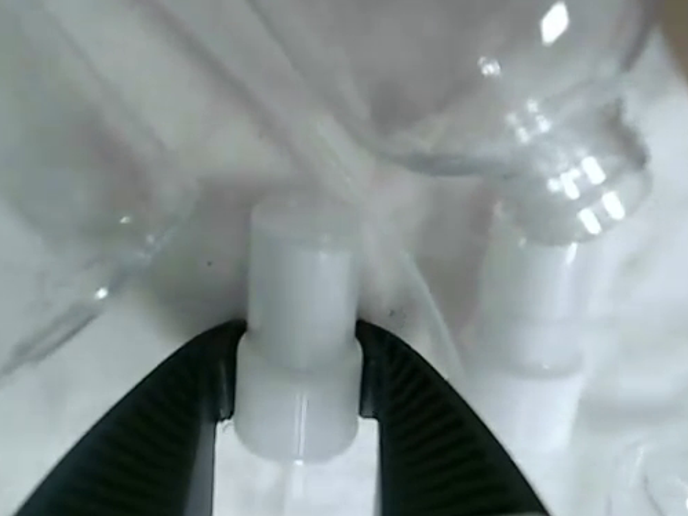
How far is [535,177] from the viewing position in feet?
0.369

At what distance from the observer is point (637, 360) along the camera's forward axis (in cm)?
14.0

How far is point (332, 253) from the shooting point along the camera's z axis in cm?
10.9

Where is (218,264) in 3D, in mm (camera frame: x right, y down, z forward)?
(-25, 1, 122)

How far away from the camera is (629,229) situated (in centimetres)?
12.7

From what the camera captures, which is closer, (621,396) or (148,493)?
(148,493)

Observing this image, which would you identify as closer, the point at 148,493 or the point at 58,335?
the point at 148,493

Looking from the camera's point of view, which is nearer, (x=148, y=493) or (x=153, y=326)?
(x=148, y=493)

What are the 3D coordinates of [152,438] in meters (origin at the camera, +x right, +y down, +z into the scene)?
(-0.030, 0.028, 0.095)

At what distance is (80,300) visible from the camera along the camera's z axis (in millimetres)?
121

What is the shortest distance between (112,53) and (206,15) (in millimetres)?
17

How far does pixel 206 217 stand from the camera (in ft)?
0.388

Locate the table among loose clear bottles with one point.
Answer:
[433, 224]

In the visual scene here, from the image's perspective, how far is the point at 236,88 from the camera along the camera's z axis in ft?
0.363

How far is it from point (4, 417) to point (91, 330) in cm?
2.8

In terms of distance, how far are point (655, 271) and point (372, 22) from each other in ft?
0.253

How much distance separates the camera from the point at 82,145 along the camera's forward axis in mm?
111

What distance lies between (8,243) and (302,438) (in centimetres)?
6.7
